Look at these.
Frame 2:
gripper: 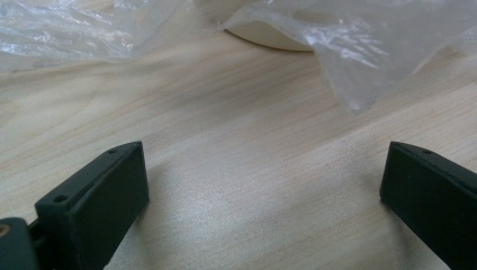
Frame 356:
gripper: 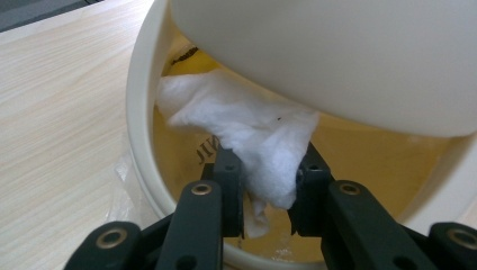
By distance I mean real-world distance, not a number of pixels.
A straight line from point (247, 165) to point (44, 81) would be 27.5 centimeters long.
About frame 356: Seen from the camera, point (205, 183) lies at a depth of 7.3 centimeters.
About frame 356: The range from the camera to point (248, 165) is 8.7 centimeters.
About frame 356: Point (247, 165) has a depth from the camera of 8.7 centimeters.
